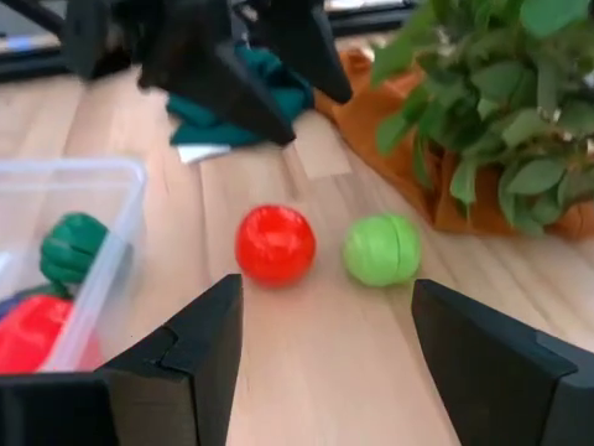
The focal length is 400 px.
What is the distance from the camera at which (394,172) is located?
13.60 inches

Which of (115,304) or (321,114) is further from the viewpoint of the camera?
(321,114)

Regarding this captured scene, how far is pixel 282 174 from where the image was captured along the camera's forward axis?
1.194 feet

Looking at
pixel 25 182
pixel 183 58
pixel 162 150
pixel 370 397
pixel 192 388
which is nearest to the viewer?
pixel 192 388

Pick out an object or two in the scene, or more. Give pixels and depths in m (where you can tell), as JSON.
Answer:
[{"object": "clear tub", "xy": [111, 266]}, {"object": "red ball", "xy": [275, 244], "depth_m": 0.252}]

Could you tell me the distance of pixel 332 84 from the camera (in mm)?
246

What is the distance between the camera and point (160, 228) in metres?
0.319

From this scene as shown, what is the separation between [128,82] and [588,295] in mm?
525

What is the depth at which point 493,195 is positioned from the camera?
0.278 meters

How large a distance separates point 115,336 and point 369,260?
16.6cm

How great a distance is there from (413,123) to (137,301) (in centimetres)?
22.7

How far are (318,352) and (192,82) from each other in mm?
165

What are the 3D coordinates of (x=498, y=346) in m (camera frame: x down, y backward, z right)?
(0.023, -0.074, 0.037)

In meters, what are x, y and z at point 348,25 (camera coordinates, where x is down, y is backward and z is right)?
(-0.284, -0.580, 0.073)

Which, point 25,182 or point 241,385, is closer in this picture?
point 241,385

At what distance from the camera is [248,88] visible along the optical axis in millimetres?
190

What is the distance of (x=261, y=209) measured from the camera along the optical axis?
268 mm

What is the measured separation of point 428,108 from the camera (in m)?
0.251
